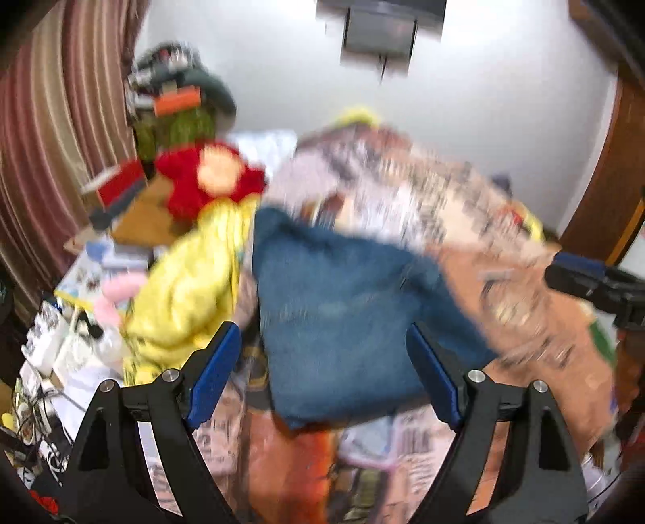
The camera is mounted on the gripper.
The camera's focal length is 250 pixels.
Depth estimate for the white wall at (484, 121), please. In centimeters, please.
Maybe 125.2 cm.
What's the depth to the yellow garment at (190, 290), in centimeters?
29.6 cm.
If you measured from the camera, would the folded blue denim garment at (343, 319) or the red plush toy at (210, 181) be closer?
The folded blue denim garment is in front.
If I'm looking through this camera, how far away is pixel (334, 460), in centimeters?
The depth is 19.7 cm.
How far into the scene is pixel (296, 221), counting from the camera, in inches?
Somewhere near 14.0 in.
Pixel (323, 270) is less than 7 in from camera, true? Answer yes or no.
no
